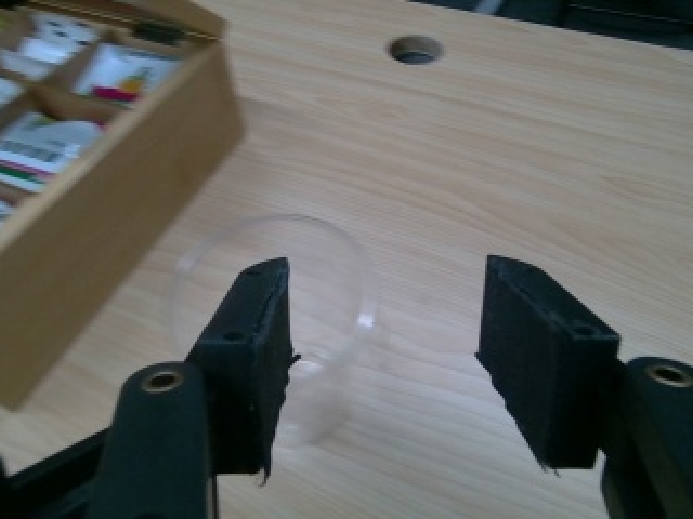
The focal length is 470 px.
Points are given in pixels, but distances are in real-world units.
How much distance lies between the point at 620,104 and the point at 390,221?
8.60 inches

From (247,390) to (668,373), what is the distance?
0.060m

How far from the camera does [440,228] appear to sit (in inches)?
11.56

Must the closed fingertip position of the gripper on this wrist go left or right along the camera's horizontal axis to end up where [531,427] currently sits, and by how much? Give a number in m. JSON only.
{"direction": "right", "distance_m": 0.022}

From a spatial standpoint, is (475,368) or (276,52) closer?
(475,368)

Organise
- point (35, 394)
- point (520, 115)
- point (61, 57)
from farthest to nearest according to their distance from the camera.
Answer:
point (520, 115)
point (61, 57)
point (35, 394)

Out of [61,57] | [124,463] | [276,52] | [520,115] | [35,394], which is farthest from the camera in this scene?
[276,52]

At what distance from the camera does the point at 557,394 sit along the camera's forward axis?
0.233 feet

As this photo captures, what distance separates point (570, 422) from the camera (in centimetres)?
7.2

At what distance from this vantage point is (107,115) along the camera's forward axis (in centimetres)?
26.3

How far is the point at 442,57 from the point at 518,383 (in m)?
0.386

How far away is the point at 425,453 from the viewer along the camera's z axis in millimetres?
215

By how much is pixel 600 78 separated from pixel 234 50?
0.315m

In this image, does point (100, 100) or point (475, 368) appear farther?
point (100, 100)

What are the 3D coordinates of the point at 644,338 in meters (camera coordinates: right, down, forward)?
(0.157, 0.042, 0.247)

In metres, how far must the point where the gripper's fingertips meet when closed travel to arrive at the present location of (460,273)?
0.171

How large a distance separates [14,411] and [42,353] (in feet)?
0.100

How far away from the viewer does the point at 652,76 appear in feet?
1.258

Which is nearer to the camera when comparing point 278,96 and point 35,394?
point 35,394

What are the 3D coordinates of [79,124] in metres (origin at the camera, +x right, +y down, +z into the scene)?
(-0.148, -0.075, 0.260)

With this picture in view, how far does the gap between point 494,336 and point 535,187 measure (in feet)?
0.817

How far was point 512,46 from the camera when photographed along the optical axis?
1.370ft

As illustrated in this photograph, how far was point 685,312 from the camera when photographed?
10.03 inches

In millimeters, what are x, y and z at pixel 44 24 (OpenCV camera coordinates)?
(-209, -163, 324)

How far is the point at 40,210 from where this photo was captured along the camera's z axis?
8.24 inches

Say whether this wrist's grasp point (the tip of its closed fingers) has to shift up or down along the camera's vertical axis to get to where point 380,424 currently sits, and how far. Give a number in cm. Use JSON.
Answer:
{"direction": "down", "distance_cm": 7.2}

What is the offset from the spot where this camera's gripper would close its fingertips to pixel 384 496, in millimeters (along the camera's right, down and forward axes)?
(7, 97, 93)
